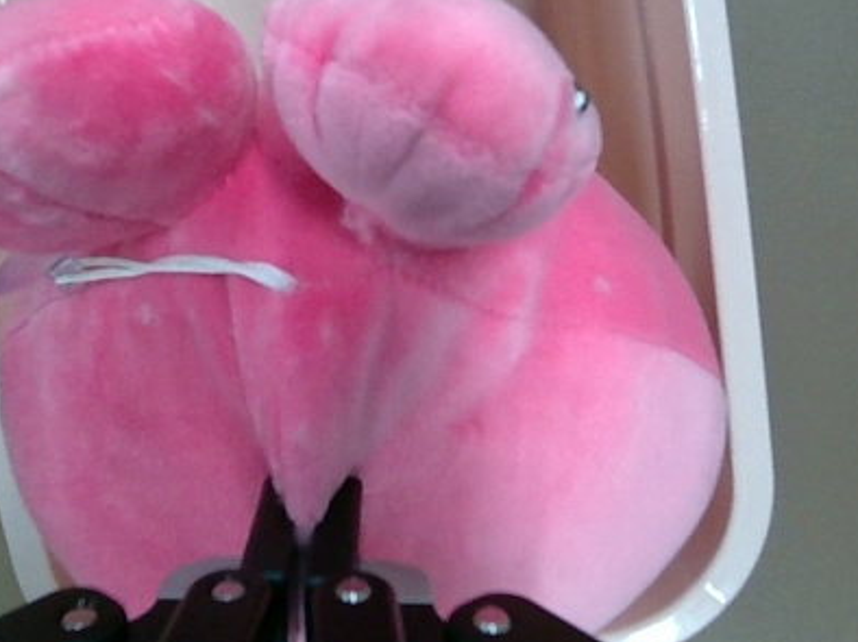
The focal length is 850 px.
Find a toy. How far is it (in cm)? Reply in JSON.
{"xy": [351, 255], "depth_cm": 17.2}
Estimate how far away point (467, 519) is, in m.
0.162
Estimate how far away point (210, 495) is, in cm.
16.8
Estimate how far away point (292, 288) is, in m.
0.169
